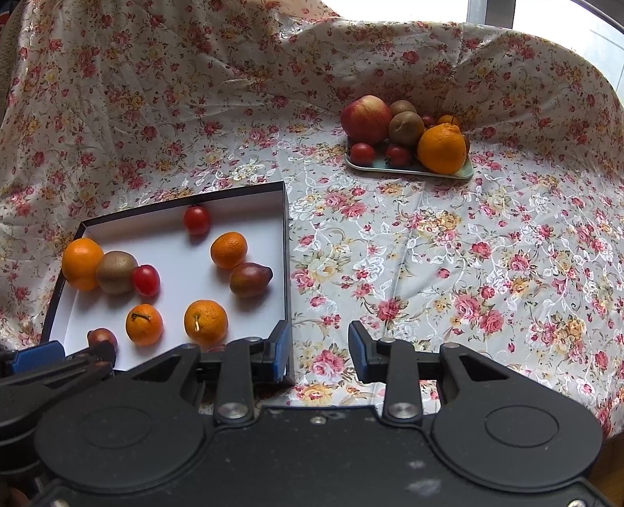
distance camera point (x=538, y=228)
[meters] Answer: Approx. 0.306 meters.
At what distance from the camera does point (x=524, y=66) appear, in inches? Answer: Approx. 12.4 inches.
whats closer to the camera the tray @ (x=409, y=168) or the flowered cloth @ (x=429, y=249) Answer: The flowered cloth.
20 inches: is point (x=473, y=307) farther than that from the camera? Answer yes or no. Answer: No.
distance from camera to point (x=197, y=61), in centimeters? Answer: Approx. 37.1 centimeters.
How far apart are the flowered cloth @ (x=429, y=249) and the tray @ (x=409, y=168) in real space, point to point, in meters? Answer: Approx. 0.138 meters.
